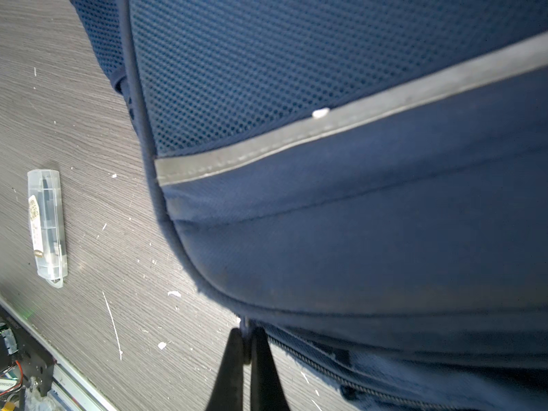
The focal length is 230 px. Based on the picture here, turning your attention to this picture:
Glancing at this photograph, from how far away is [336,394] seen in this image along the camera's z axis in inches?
7.25

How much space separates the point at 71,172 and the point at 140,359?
223 mm

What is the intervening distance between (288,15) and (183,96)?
0.040m

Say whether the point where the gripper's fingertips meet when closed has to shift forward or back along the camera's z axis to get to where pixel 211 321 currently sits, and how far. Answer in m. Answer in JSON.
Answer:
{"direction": "forward", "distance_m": 0.120}

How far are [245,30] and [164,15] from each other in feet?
0.096

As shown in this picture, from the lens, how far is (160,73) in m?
0.076

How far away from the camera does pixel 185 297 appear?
0.722 feet

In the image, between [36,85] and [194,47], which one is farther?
[36,85]

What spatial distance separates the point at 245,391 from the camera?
0.588 ft

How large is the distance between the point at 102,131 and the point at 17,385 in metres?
0.393

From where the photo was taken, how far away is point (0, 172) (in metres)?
0.299

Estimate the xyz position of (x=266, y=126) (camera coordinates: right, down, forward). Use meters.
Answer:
(-0.003, -0.022, 0.068)

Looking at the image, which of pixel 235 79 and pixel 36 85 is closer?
pixel 235 79

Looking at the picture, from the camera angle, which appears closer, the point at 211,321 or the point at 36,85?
the point at 211,321

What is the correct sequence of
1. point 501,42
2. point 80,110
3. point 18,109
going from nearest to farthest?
point 501,42
point 80,110
point 18,109

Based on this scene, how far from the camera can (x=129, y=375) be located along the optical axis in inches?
9.99

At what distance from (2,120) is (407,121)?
19.10 inches

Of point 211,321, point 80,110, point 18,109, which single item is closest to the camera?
point 211,321

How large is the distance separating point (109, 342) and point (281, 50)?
1.125 ft

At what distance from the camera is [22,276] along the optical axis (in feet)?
1.006

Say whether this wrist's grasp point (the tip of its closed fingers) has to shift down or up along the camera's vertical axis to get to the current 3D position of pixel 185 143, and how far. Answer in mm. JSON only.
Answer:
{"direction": "up", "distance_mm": 71}

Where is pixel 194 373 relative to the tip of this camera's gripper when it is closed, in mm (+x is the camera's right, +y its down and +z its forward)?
(-70, 109, 132)

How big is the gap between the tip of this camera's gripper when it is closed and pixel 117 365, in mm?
277

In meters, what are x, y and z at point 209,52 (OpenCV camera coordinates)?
(-0.021, -0.046, 0.071)

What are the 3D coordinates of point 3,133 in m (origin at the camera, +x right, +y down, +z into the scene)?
(-0.388, -0.098, 0.288)

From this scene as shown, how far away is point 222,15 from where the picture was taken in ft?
0.236

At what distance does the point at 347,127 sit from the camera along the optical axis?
0.214 ft
